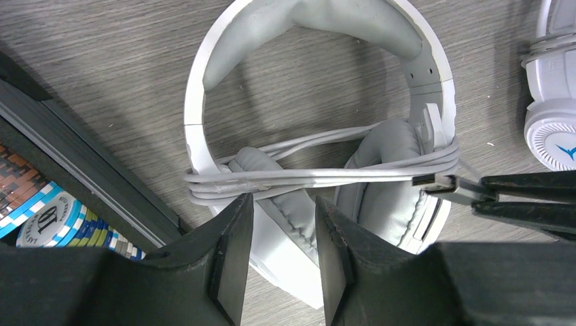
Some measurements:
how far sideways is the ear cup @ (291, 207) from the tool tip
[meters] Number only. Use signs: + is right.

0.004

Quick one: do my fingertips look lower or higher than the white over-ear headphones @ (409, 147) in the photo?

Lower.

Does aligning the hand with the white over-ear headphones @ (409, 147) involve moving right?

Yes.

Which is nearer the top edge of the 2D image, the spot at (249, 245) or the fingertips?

The fingertips.

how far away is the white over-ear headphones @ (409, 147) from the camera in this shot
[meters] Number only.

0.175

